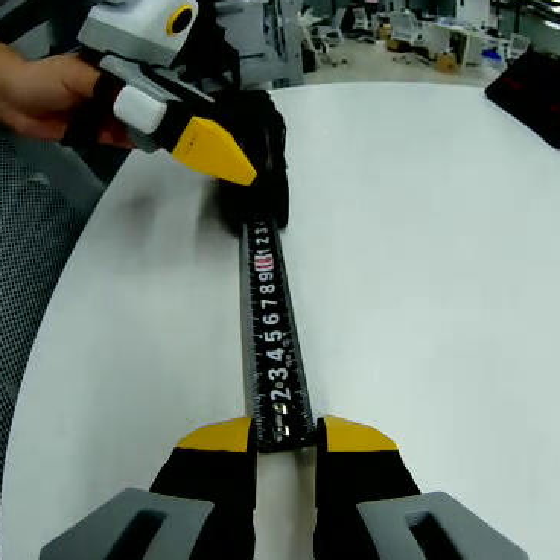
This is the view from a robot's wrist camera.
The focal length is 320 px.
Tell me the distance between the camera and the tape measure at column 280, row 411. About 4.4 in.
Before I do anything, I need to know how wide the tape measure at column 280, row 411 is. About 0.9 in.
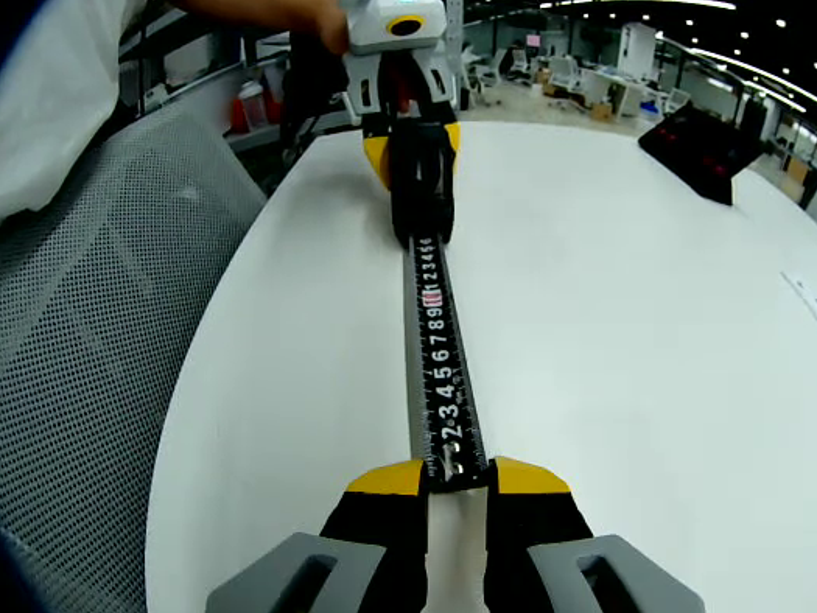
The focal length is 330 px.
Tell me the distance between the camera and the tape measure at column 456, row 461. About 4.6 in.
